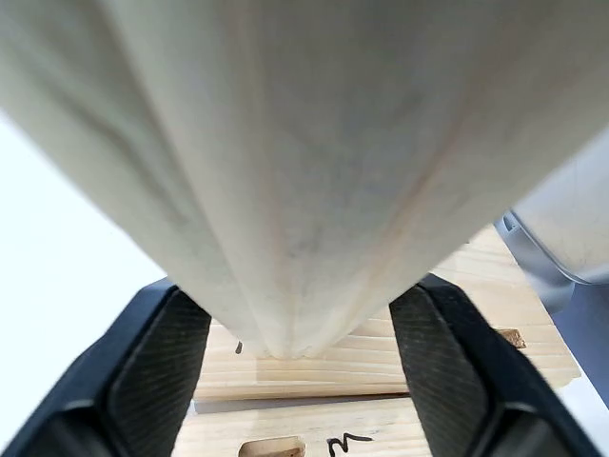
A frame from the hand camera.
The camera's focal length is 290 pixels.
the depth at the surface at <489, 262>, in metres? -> about 0.217 m
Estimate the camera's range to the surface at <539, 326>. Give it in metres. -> about 0.191 m
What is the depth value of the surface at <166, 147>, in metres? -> about 0.046 m
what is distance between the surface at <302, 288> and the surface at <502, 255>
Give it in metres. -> about 0.226 m
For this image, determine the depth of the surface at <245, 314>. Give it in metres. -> about 0.076 m
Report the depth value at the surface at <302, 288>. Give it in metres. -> about 0.061 m
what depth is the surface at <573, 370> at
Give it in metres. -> about 0.176 m
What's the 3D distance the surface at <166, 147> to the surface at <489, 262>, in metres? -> about 0.236 m
